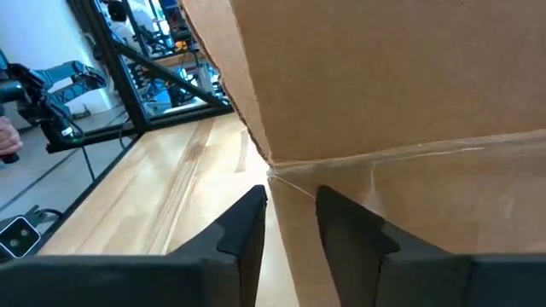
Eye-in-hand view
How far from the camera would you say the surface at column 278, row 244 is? Approx. 11.9 in.
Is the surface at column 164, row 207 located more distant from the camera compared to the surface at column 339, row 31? Yes.
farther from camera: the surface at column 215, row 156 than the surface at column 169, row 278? Yes.
